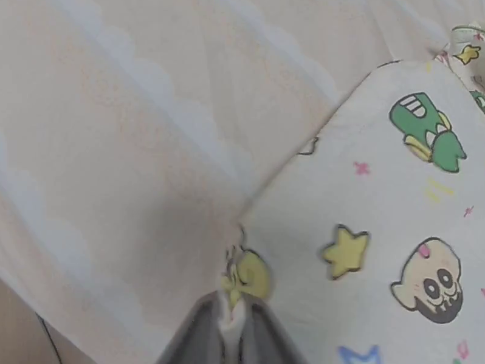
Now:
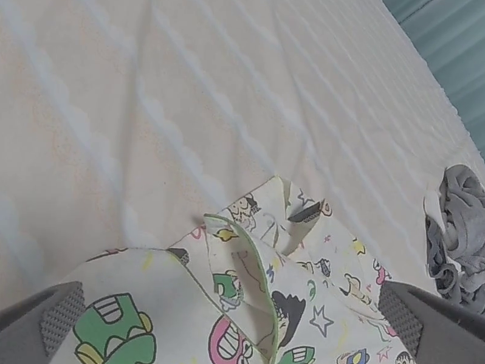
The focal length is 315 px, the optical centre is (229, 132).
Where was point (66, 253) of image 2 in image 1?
[352, 71]
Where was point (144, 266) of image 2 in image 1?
[426, 70]
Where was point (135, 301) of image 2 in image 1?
[431, 99]
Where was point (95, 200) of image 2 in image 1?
[355, 29]
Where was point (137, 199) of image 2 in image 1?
[383, 31]
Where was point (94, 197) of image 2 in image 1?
[353, 27]
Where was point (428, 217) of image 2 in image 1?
out of view
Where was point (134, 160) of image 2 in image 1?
[366, 1]
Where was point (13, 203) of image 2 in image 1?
[288, 33]
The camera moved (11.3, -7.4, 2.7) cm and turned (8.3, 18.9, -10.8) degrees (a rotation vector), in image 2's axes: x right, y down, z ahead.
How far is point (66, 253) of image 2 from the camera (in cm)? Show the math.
Match in image 1: (352, 71)
Lens distortion: too large to triangulate
Estimated depth ≈ 17.1 cm
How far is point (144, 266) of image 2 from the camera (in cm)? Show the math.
Match in image 1: (426, 70)
Lens distortion: too large to triangulate
Estimated depth ≈ 18.0 cm
